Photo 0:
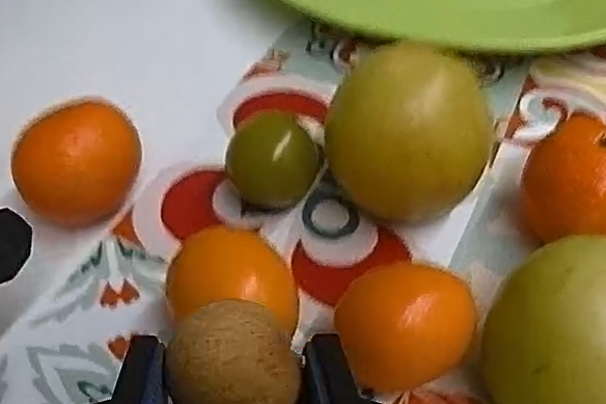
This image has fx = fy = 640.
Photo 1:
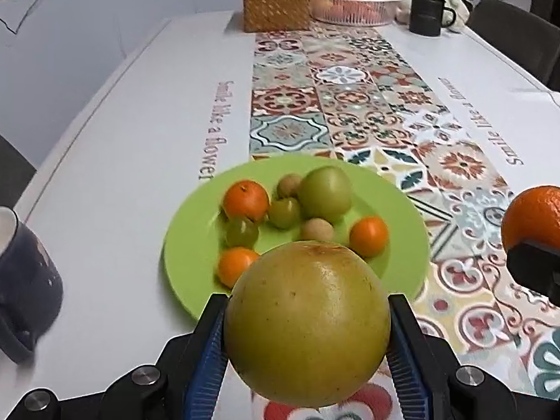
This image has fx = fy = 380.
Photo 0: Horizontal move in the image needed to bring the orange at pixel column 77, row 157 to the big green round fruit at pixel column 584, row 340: right.
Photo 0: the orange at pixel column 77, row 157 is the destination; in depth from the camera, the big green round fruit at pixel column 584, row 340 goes farther
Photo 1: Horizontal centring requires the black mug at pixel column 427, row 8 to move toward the left.
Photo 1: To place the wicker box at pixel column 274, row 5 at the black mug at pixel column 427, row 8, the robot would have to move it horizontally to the right in the image.
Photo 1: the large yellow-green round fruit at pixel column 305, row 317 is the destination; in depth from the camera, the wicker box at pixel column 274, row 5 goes closer
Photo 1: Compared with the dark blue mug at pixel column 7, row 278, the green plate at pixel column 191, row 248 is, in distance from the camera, farther.
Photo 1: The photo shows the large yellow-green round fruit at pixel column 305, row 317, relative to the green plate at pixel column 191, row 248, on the right.
